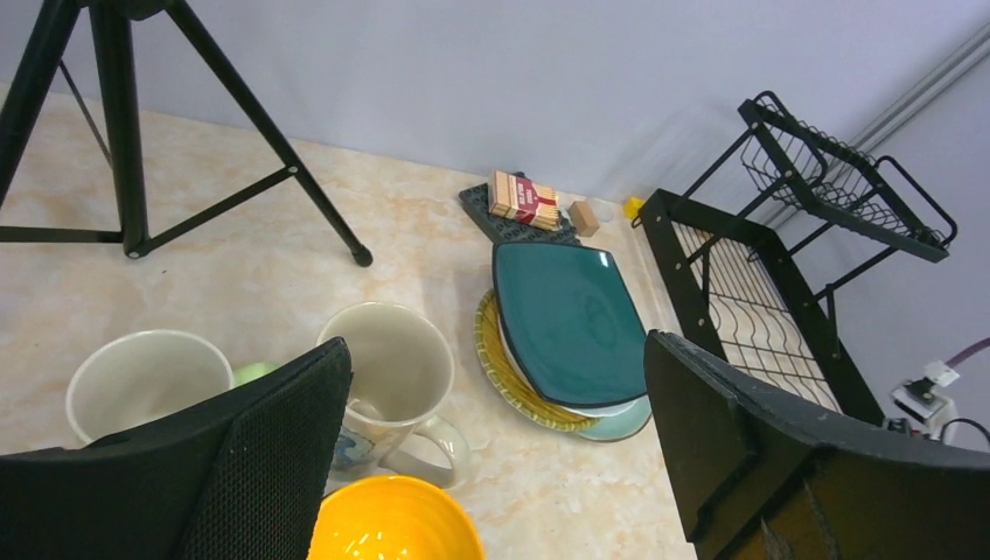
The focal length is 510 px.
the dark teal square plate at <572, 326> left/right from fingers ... Right: 7.1 cm.
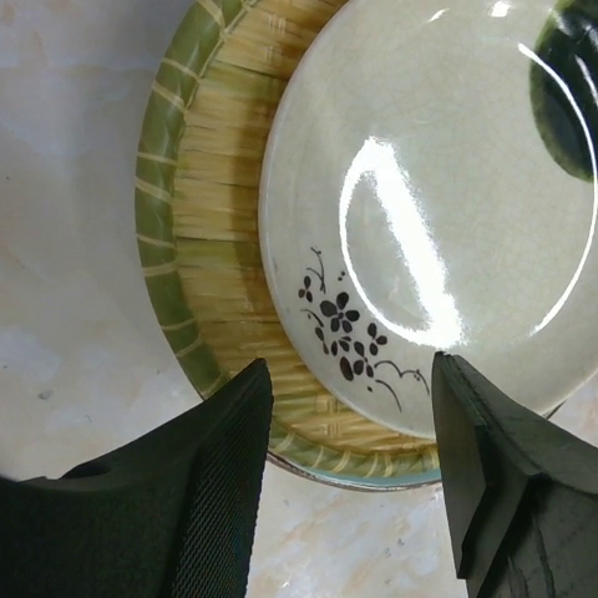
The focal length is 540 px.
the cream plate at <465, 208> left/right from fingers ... Right: 3.6 cm.
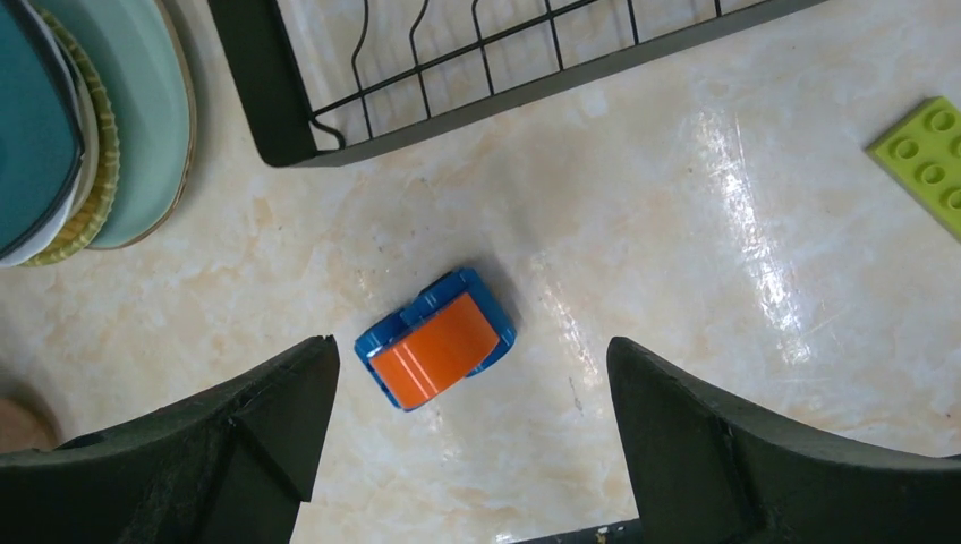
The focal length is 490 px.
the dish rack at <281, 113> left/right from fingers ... Left: 9.7 cm.
